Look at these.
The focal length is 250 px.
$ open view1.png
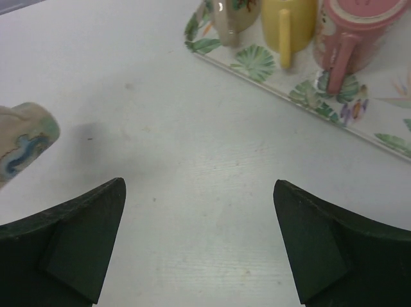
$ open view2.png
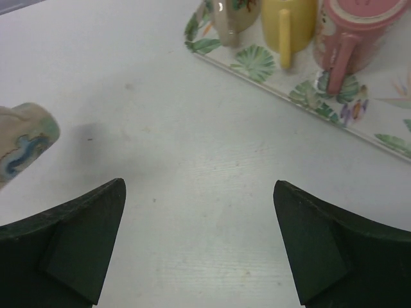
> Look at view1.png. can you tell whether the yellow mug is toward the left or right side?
right
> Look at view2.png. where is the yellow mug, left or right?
right
